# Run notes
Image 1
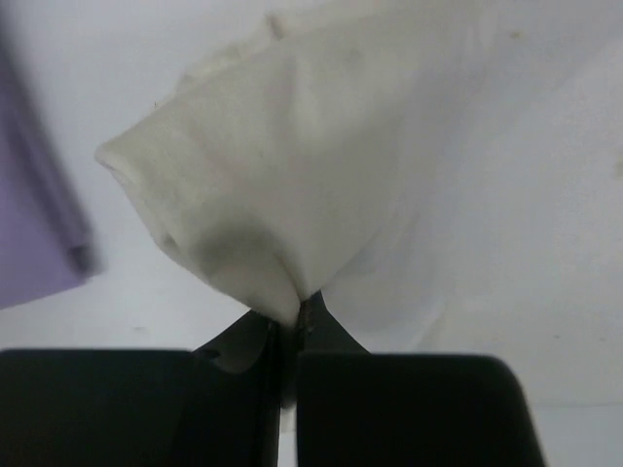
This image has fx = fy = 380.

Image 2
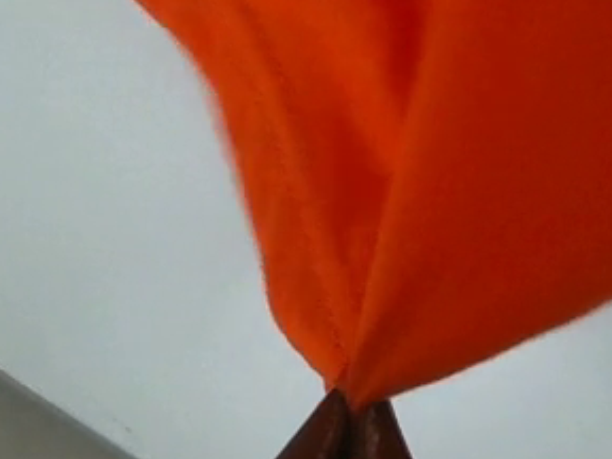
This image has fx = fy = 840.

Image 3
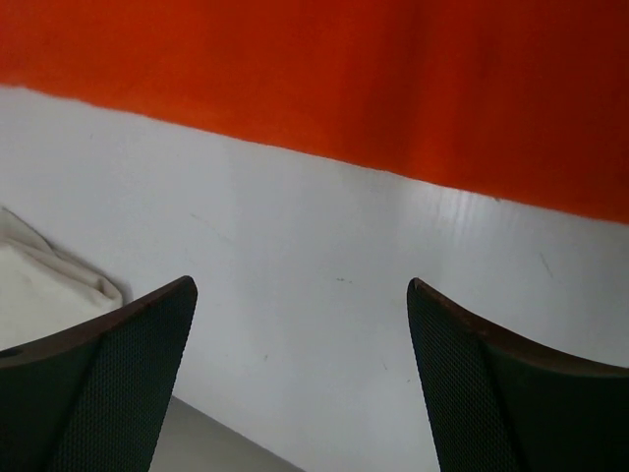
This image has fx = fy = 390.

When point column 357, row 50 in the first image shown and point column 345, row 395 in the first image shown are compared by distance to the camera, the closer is point column 345, row 395 in the first image shown.
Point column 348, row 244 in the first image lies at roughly 0.19m from the camera.
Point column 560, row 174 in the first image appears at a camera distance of 0.19m.
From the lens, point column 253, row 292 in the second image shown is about 0.24m away.
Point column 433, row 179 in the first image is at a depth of 0.19m.
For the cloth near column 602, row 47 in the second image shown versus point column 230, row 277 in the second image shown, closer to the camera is the cloth near column 602, row 47 in the second image shown.
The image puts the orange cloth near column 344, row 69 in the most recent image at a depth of 0.19m.
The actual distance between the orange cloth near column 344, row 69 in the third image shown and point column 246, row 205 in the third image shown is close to 0.13m.
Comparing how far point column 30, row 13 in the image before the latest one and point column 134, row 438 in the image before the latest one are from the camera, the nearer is point column 30, row 13 in the image before the latest one.
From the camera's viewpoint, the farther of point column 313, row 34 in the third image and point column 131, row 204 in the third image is point column 131, row 204 in the third image.
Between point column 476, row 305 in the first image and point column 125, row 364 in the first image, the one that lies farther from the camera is point column 476, row 305 in the first image.
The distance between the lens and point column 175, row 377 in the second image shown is 0.28m.
